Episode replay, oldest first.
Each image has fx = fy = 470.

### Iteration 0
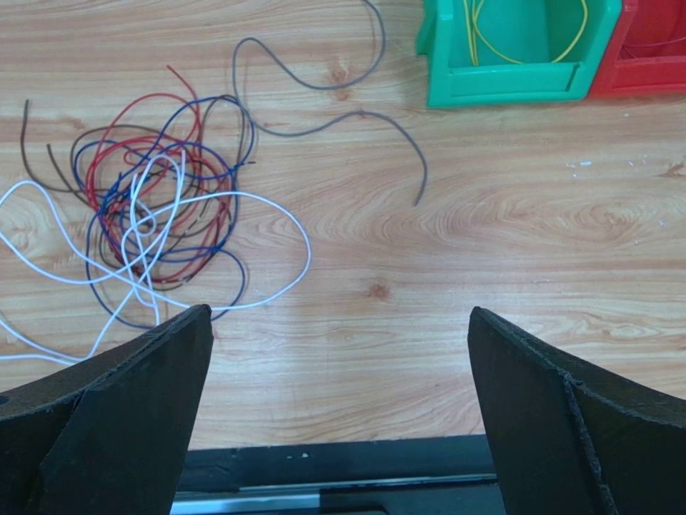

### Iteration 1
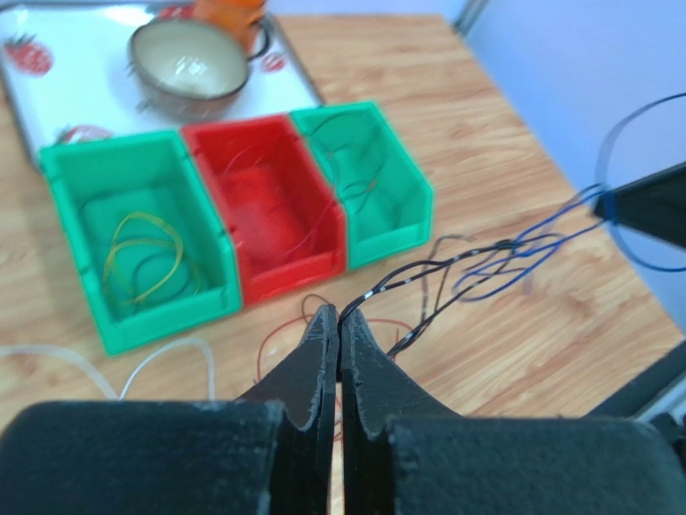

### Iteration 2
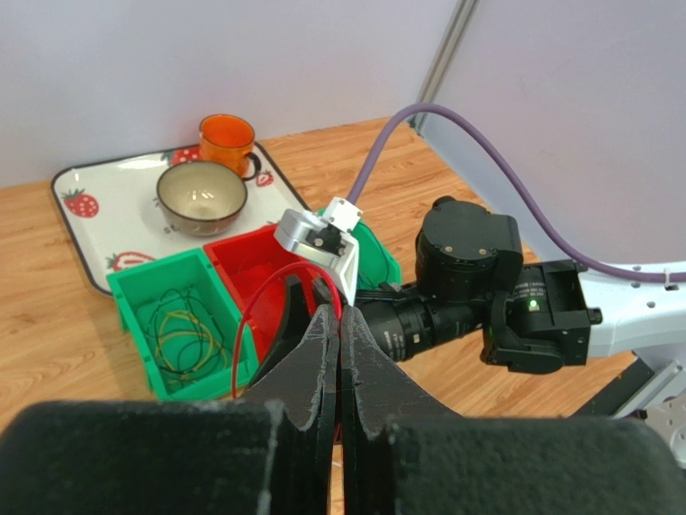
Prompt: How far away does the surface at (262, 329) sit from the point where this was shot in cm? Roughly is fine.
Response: About 64 cm

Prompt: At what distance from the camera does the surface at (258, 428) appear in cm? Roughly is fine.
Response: About 3 cm

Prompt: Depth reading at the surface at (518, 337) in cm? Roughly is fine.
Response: About 35 cm

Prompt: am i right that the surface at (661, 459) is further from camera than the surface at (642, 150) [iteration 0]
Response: No

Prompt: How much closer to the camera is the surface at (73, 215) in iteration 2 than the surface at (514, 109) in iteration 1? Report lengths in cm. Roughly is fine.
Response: 15 cm

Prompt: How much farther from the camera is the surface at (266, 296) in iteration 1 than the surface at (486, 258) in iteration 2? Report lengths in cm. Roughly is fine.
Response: 15 cm

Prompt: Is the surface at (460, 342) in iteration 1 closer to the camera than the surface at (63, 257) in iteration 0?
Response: No

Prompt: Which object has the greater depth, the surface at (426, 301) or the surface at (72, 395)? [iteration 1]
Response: The surface at (426, 301)

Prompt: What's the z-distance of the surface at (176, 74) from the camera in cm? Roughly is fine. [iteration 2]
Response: About 70 cm

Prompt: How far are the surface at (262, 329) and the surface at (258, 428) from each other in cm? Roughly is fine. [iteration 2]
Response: About 62 cm

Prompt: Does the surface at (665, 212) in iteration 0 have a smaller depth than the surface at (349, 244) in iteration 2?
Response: No

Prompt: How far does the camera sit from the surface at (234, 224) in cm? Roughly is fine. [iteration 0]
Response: About 36 cm

